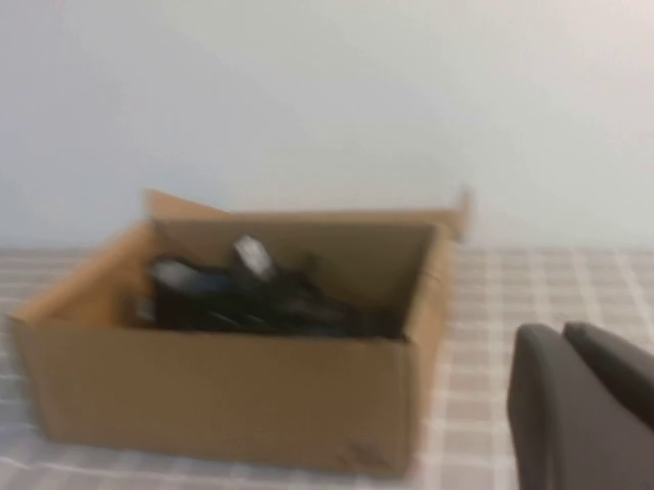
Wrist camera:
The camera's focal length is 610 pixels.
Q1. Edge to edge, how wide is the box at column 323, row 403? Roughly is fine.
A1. 34 centimetres

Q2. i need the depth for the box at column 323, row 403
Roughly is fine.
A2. 44 centimetres

